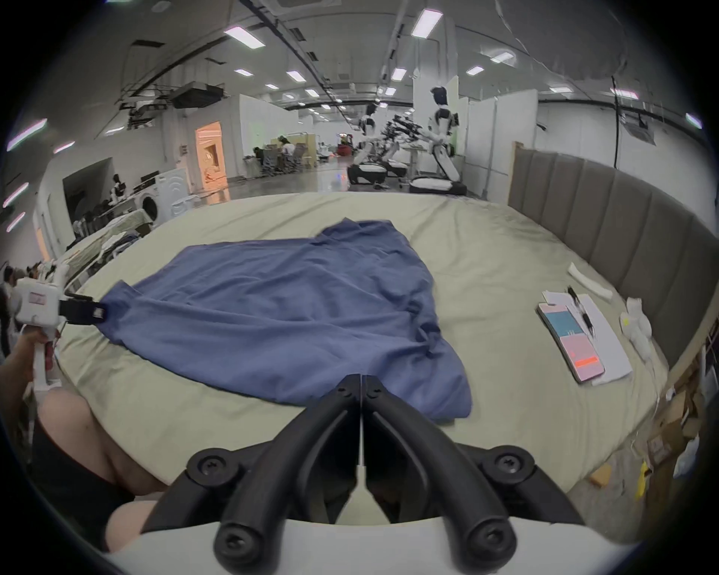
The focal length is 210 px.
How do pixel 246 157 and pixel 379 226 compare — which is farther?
pixel 246 157

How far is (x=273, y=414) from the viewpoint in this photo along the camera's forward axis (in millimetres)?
176

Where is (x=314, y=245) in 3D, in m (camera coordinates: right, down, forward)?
(-0.099, -0.094, 0.459)

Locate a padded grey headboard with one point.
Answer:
(607, 233)

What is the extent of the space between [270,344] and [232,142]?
815.0 centimetres

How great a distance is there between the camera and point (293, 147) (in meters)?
5.62

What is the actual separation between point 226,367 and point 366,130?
406.3 centimetres

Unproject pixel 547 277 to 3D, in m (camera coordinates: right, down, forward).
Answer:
(0.440, -0.023, 0.371)

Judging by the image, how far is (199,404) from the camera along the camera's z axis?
0.17 m

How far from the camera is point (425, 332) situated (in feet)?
0.83

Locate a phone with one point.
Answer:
(571, 338)

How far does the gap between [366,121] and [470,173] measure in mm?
2104

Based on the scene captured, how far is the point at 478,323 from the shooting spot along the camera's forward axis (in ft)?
0.90

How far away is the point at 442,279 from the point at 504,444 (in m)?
0.28

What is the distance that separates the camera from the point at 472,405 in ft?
0.57

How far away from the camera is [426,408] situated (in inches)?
6.96

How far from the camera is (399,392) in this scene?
19.2 centimetres

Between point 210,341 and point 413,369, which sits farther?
point 210,341
